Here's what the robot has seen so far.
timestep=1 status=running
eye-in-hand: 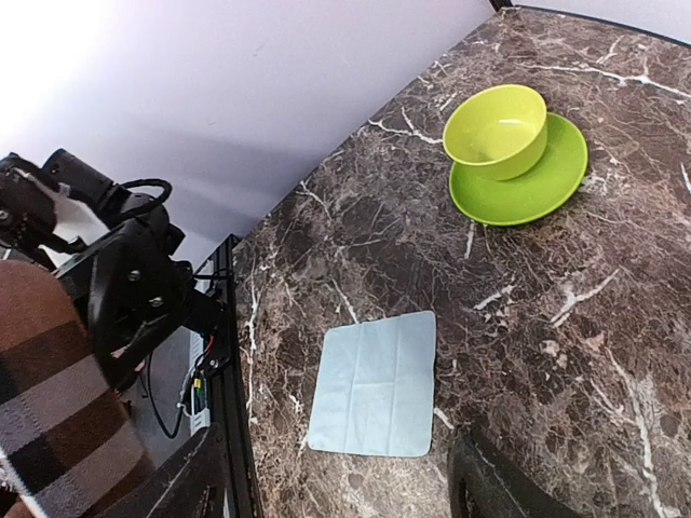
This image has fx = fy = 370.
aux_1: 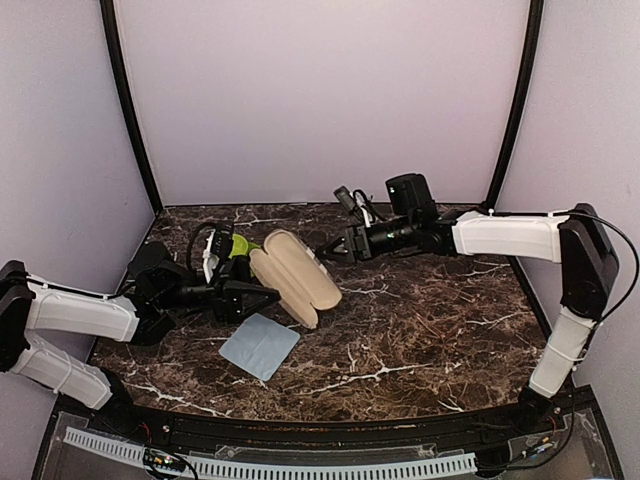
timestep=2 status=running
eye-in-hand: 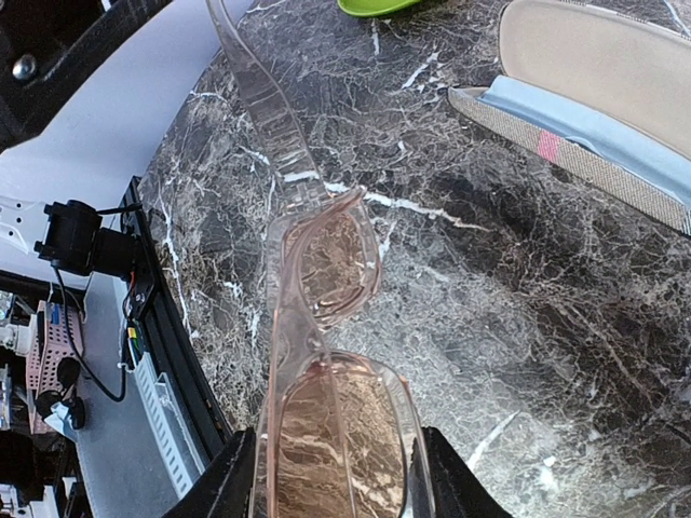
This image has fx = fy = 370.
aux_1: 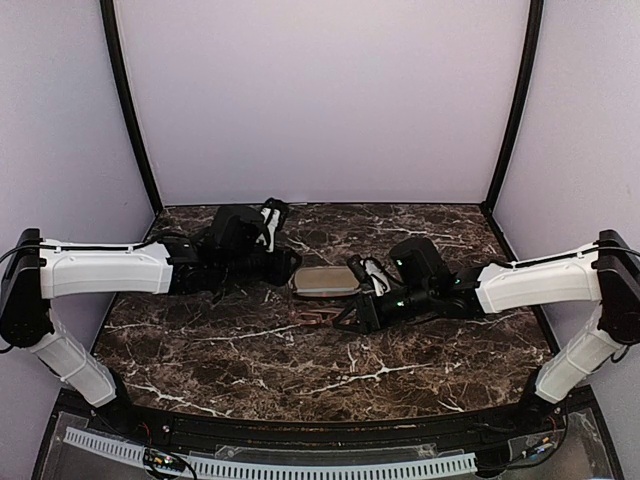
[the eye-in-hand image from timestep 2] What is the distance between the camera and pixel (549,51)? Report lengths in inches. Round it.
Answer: 6 in.
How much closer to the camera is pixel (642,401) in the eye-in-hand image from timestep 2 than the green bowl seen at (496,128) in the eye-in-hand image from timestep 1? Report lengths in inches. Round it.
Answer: 10 in.
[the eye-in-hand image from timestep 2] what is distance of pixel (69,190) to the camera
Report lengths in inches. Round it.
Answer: 22 in.
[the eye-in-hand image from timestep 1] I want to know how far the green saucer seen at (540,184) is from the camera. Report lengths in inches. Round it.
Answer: 12 in.
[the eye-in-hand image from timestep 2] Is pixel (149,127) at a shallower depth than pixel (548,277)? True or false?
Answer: False.
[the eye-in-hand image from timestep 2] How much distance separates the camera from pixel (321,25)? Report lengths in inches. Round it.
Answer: 14 in.
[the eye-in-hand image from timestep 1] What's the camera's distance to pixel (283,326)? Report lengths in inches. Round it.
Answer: 19 in.
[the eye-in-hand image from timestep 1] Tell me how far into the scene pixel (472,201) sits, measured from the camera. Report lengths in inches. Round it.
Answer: 14 in.
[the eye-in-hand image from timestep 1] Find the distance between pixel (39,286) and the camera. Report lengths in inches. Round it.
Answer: 5 in.
